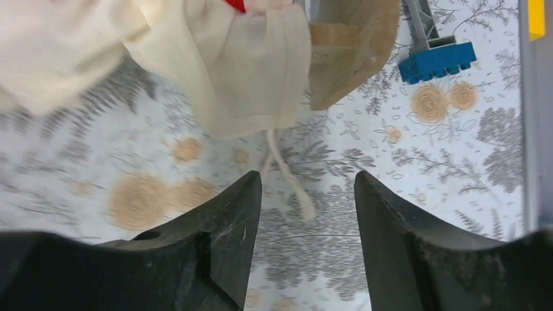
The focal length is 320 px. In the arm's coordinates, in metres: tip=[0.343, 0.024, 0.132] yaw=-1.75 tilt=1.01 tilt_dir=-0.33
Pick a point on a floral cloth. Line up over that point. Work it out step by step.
Floral cloth: at (106, 167)
Where the gripper would land: (274, 176)
Gap right in the image ≈ -0.134 m
Gap up in the image ≈ 0.008 m
Image right, in the arm's axes = (cos(yaw), sin(yaw)) = (cos(-1.75), sin(-1.75)) = (-0.178, -0.984)
Image up, in the arm's axes = (-sin(yaw), cos(yaw)) = (0.984, -0.178)
Move = gap right × image right + gap up × image up = -0.134 × (-0.178, -0.984) + 0.008 × (0.984, -0.178) = (0.032, 0.130) m
New position = tip + move = (0.343, 0.024) + (0.032, 0.130) = (0.375, 0.154) m
Distance to move = √(0.032² + 0.130²) = 0.134 m
Lined up to begin with (within 0.02 m)? 0.134 ≥ 0.02, so no
